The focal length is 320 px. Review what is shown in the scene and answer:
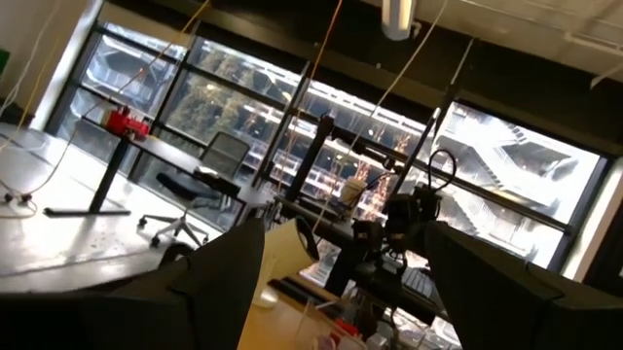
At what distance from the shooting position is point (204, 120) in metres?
3.863

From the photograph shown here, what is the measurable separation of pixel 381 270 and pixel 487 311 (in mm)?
682

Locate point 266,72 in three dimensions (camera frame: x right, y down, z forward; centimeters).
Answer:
(-57.4, -126.0, 374.7)

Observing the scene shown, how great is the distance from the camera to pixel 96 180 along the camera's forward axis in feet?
10.997

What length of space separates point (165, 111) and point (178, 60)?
66.3 cm

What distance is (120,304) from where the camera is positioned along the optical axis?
0.041m

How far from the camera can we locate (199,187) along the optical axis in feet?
8.885

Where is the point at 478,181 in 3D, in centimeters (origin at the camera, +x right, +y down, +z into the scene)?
(174.1, 3.4, 332.9)

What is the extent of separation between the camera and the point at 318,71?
3651 mm

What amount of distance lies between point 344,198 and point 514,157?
2.570 m

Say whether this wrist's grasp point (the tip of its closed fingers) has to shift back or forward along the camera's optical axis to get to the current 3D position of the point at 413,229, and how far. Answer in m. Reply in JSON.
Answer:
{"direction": "forward", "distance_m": 0.510}

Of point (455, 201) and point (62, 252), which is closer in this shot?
point (62, 252)

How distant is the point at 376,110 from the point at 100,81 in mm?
3668

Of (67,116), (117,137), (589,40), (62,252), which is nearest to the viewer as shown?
(62,252)

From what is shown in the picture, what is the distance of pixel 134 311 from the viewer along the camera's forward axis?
0.043 metres

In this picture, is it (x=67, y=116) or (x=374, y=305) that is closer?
(x=374, y=305)

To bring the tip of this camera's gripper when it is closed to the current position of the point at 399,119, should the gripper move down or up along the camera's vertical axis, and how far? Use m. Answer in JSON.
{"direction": "up", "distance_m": 0.666}

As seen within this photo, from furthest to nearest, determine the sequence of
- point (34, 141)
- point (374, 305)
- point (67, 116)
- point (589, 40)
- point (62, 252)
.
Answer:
point (67, 116)
point (34, 141)
point (589, 40)
point (62, 252)
point (374, 305)

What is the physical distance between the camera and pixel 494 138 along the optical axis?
3318 millimetres

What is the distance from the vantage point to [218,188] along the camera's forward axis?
2.057m

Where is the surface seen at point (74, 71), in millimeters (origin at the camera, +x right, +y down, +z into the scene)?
(-3295, -1466, 4278)

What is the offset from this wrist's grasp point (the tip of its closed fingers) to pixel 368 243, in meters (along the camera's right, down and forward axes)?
(0.103, 0.118, 0.550)

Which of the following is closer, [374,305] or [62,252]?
[374,305]

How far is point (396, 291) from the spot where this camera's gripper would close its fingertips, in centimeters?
65.7

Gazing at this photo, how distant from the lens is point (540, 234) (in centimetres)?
315.4

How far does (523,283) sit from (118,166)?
3.119 metres

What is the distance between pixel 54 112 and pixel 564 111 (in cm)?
612.9
